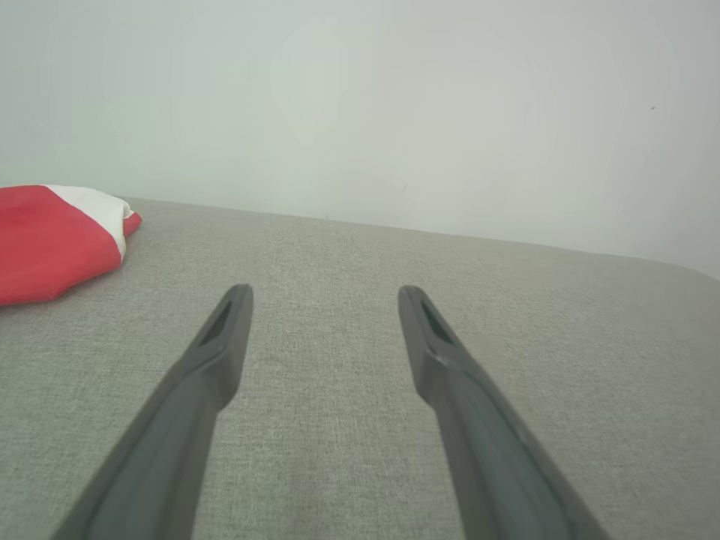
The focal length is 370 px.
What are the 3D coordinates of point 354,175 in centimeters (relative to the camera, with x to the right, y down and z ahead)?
(-1.0, -15.6, 60.8)

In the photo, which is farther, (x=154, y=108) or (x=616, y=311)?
(x=154, y=108)

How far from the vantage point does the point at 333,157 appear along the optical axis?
23.02 inches

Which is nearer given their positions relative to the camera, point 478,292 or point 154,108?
point 478,292

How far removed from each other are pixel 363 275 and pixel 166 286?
0.162 meters

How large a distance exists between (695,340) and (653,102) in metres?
0.486

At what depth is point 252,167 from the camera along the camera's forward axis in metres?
0.565

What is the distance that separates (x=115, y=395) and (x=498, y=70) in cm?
63.0

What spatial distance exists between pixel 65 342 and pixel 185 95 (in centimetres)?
42.1

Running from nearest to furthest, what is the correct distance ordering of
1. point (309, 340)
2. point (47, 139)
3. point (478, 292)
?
1. point (309, 340)
2. point (478, 292)
3. point (47, 139)

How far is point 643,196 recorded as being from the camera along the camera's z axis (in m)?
0.747

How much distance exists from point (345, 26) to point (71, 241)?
446 millimetres

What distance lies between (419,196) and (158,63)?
17.68 inches

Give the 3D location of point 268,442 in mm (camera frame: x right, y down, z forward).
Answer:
(-47, 88, 184)

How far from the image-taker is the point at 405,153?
60.6 centimetres

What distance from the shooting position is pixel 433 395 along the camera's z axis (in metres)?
0.084

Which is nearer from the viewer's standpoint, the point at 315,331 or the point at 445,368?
the point at 445,368

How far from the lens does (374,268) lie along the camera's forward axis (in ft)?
1.138

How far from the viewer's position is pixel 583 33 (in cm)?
56.7

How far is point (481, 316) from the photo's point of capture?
31.5 cm

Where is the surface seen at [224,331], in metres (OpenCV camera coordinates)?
(-0.032, 0.015, 0.085)

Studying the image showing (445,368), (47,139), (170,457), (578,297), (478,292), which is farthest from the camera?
(47,139)

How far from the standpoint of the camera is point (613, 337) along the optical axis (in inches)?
12.91
